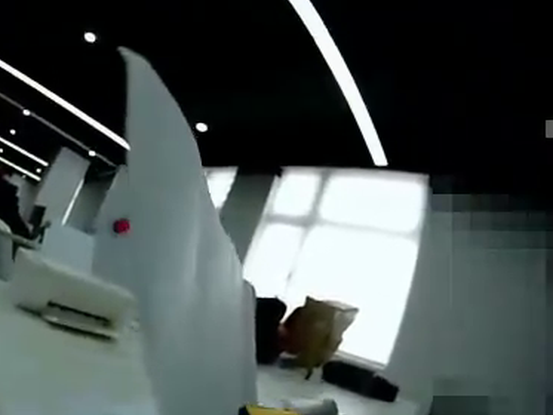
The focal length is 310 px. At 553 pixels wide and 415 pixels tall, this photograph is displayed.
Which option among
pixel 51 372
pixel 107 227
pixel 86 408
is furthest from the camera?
pixel 107 227

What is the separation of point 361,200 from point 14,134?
660.4cm

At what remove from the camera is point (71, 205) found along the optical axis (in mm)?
4996

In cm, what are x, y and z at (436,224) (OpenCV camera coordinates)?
(150.2, 10.0, 265.7)

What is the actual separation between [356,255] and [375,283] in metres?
0.348

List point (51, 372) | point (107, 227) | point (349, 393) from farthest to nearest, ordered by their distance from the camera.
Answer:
point (349, 393) → point (107, 227) → point (51, 372)

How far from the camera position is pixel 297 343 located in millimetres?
1718

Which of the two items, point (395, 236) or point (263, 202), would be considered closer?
point (395, 236)

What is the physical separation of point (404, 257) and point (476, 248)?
2.322 feet

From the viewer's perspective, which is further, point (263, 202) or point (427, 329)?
point (263, 202)

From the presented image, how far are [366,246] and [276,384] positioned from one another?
205.6 centimetres

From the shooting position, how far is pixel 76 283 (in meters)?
0.735

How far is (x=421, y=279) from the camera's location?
2.486 metres

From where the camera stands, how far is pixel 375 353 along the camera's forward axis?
2352mm

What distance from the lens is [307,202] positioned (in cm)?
350.1

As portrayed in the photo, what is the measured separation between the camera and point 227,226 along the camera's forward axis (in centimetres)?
384.2

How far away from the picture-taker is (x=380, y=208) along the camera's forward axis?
9.977 ft

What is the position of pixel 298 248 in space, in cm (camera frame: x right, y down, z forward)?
(23.5, 42.0, 325.0)

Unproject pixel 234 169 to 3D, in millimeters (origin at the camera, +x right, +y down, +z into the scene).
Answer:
(-564, -531, 4321)

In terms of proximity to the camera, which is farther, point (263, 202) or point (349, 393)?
point (263, 202)

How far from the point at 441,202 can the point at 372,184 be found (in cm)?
76.5

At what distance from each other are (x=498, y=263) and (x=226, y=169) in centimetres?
358.7

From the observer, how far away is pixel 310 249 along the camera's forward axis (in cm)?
318.1
